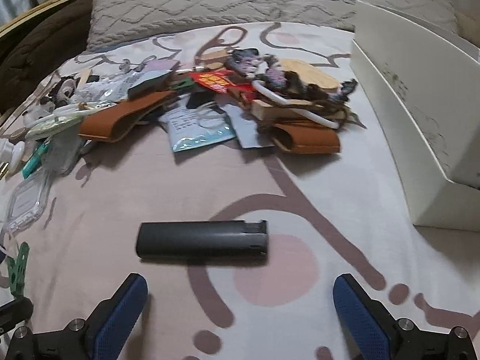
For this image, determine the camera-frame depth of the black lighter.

about 4.8 inches

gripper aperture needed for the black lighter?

about 0.8 inches

